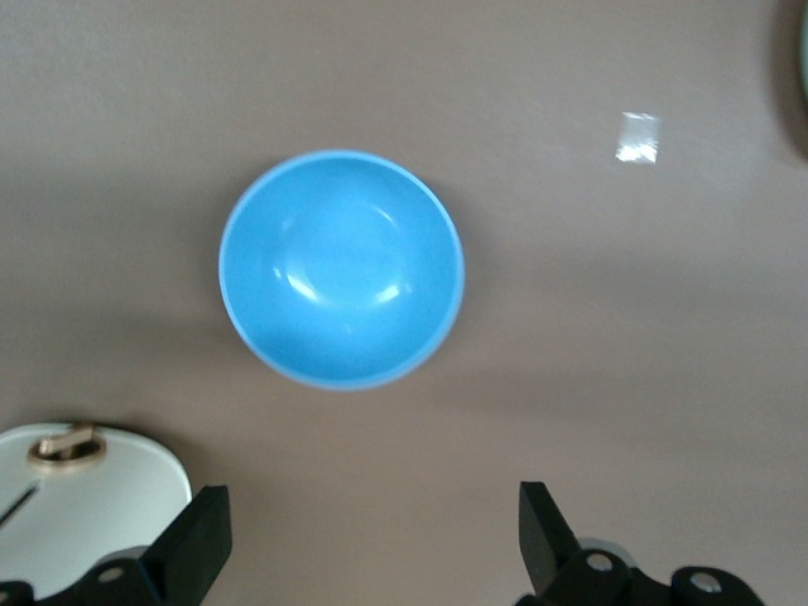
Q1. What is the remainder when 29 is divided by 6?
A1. The remainder is 5.

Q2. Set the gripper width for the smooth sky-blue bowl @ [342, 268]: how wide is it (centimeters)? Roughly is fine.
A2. Roughly 14 cm.

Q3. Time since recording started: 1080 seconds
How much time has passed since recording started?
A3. 1080 seconds

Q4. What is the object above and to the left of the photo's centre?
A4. A blue bowl

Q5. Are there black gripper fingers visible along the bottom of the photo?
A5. Yes, there are

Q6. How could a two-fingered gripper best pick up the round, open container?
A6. Pinch its rim from above

